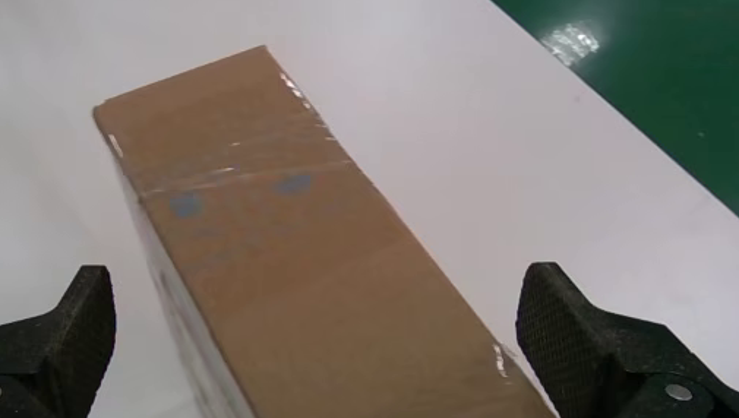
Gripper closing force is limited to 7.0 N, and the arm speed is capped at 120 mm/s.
<question>If I'm looking through this camera, how far away is the box at column 313, row 275? [centimeters] Number only.</question>
<answer>14.5</answer>
<question>Estimate the camera's range to the surface at column 387, row 350. [centimeters] Number only.</question>
<answer>13.7</answer>
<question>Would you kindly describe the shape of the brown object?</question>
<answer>It is a long rectangular block shape with straight edges.</answer>
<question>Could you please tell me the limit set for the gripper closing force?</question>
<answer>The gripper closing force is limited to 7.0 N.</answer>
<question>What depth does the camera see the surface at column 144, row 390 at? [centimeters] Number only.</question>
<answer>35.7</answer>
<question>In this image, which is closer: the surface at column 51, row 136 or the surface at column 379, row 342?</question>
<answer>surface at column 379, row 342</answer>
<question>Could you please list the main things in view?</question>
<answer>Cardboard box, white surface, black gripper fingers, green area.</answer>
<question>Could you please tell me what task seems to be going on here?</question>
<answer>The gripper appears to be positioned to pick up or handle a package.</answer>
